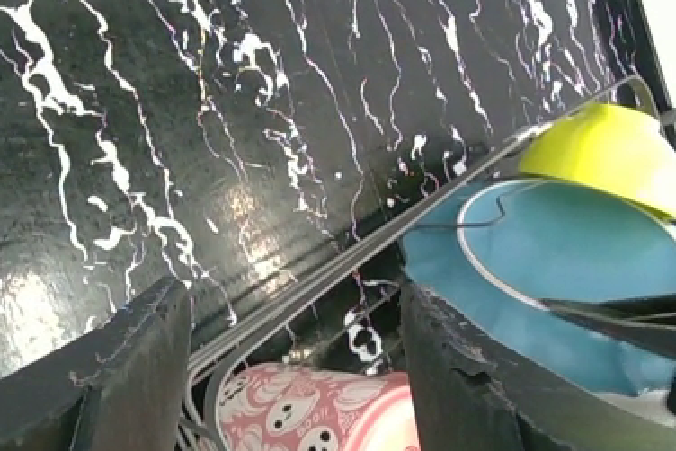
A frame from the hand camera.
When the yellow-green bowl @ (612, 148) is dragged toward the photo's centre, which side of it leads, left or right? Left
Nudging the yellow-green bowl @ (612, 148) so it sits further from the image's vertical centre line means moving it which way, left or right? Right
